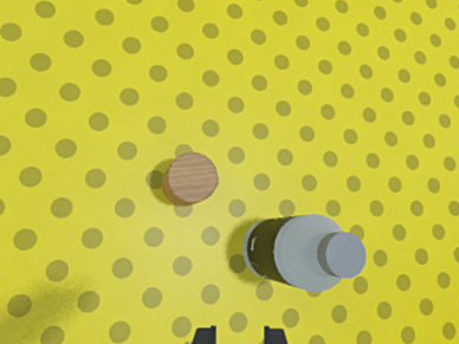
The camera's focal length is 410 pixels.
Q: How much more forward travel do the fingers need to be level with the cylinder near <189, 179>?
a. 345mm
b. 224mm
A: b
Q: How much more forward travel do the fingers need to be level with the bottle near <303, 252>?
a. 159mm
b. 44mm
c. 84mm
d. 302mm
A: a
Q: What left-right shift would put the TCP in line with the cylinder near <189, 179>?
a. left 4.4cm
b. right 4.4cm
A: a
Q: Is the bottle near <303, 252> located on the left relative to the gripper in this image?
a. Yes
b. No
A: b
